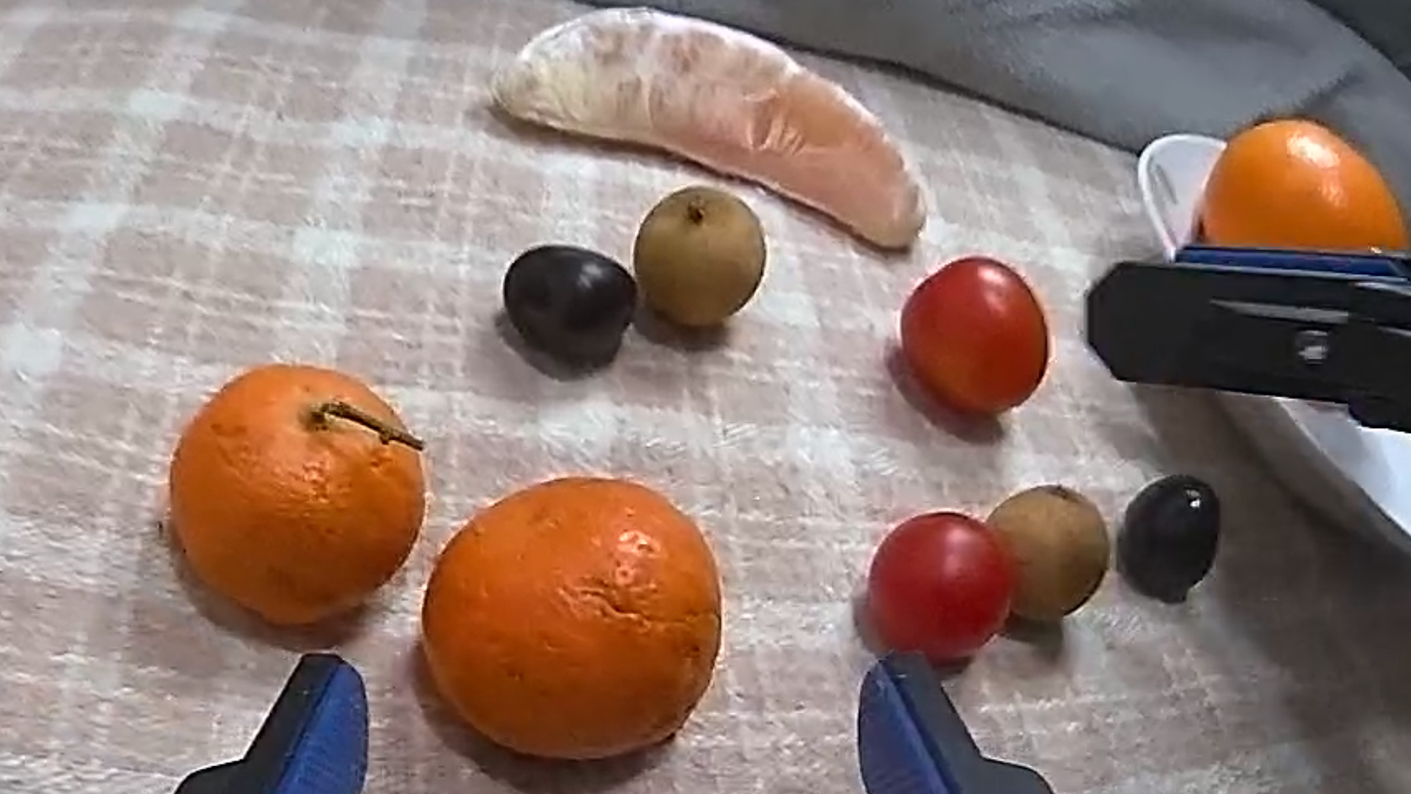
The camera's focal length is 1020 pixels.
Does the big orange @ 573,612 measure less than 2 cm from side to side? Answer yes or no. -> No
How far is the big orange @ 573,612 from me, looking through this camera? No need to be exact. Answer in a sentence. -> The big orange @ 573,612 lies at roughly 12 cm from the camera.
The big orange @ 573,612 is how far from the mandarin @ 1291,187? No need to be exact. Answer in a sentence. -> The direct distance between the mandarin @ 1291,187 and the big orange @ 573,612 works out to 24 cm.
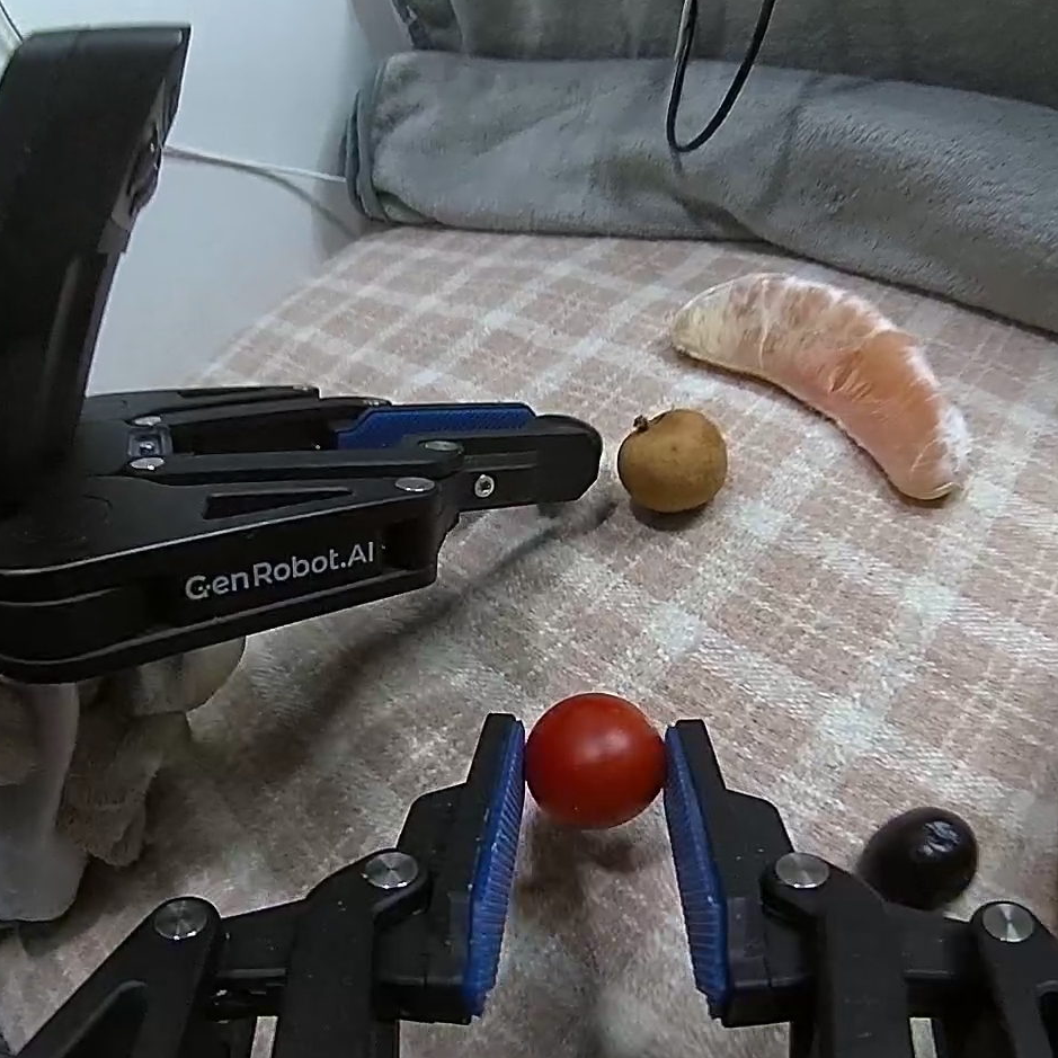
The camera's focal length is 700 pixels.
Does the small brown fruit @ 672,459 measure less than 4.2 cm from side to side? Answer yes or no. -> Yes
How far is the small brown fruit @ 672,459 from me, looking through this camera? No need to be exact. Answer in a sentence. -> The small brown fruit @ 672,459 lies at roughly 17 cm from the camera.
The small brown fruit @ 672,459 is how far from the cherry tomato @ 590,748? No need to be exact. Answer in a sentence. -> The direct distance between the cherry tomato @ 590,748 and the small brown fruit @ 672,459 works out to 8 cm.
